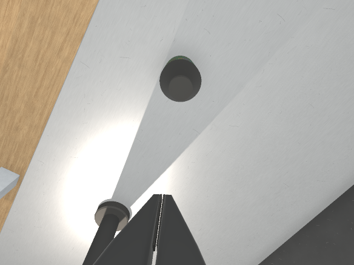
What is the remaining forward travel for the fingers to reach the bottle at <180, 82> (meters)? 0.151
